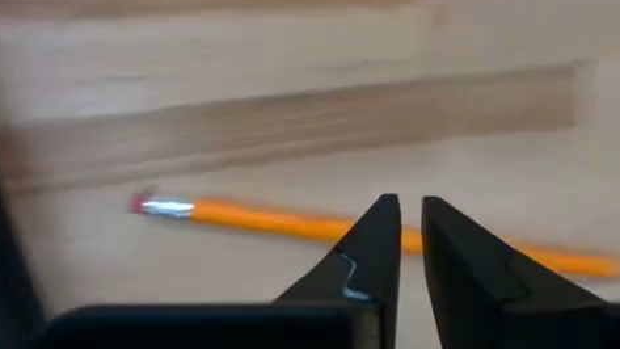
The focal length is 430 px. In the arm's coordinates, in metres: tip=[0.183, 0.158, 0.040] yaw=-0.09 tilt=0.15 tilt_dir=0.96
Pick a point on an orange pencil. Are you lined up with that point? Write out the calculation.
Orange pencil: at (277, 221)
Going straight down, the gripper lands at: (392, 169)
Offset right in the image: about -0.040 m
Offset up in the image: about -0.019 m
Image right, in the arm's axes = (cos(yaw), sin(yaw)) = (cos(-0.09), sin(-0.09)) = (0.996, -0.090)
Image up, in the arm's axes = (-sin(yaw), cos(yaw)) = (0.090, 0.996)
Move = offset right * image right + offset up * image up = -0.040 * (0.996, -0.090) + (-0.019) * (0.090, 0.996) = (-0.042, -0.015) m
New position = tip + move = (0.183, 0.158) + (-0.042, -0.015) = (0.141, 0.143) m
Distance to move = sqrt((-0.042)^2 + (-0.015)^2) = 0.045 m
Lined up (within 0.02 m)? 0.045 >= 0.02, so no
